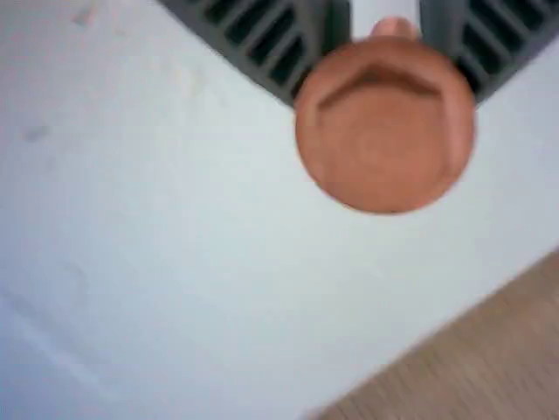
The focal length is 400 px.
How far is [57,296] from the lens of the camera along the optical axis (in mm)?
233

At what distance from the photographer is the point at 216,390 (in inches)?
10.19

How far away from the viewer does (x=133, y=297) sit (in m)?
0.238

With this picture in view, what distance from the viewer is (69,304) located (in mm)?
235

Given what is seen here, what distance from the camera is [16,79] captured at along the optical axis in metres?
0.202

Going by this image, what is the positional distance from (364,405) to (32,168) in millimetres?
252

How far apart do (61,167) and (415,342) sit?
0.785ft

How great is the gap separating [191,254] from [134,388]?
98 millimetres

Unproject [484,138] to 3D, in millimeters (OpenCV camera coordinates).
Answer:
(123, -38, 230)

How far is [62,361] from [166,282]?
8.3cm

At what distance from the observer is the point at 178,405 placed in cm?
25.9

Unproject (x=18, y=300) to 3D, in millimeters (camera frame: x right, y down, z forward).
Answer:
(-146, 55, 232)

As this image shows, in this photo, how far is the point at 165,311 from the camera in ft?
0.794

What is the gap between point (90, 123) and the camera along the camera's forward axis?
8.29 inches

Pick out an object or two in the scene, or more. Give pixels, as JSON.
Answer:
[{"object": "copper-coloured bolt", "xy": [384, 131]}]
